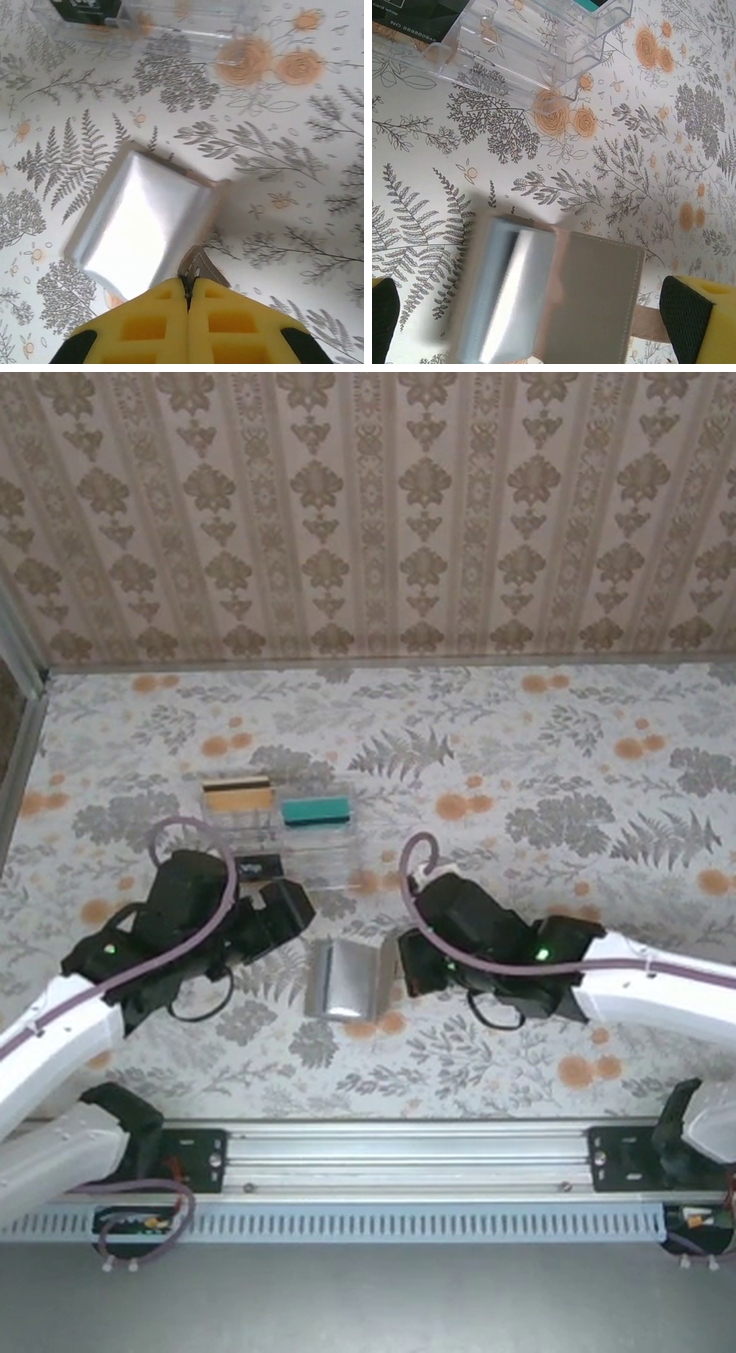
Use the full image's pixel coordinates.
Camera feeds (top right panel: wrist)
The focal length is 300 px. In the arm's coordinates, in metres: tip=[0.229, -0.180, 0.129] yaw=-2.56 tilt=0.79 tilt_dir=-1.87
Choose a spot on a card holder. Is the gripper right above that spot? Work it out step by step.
Card holder: pixel (581, 297)
Spot straight below the gripper: (415, 241)
Offset right in the picture ≈ 0.109 m
Offset up in the picture ≈ -0.049 m
Picture right, in the arm's axes = (cos(yaw), sin(yaw)) = (cos(-2.56), sin(-2.56)) = (-0.836, -0.549)
Picture up, in the arm's axes = (-sin(yaw), cos(yaw)) = (0.549, -0.836)
Move = offset right · picture right + offset up · picture up = 0.109 · (-0.836, -0.549) + (-0.049) · (0.549, -0.836) = (-0.118, -0.019) m
Target = tip + move = (0.229, -0.180) + (-0.118, -0.019) = (0.111, -0.199) m
Distance to move = √((-0.118)² + (-0.019)²) = 0.120 m
Lined up (within 0.02 m)? 0.120 ≥ 0.02, so no
